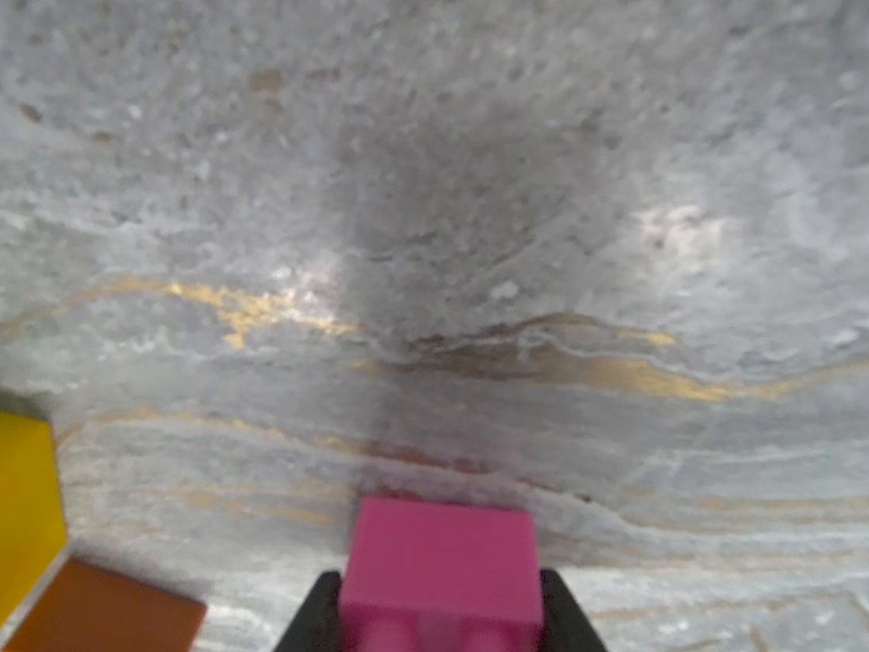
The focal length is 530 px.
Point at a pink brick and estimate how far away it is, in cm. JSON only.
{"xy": [443, 614], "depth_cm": 8.1}
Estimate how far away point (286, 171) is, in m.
0.07
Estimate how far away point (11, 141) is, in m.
0.07
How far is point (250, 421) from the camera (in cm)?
9.2
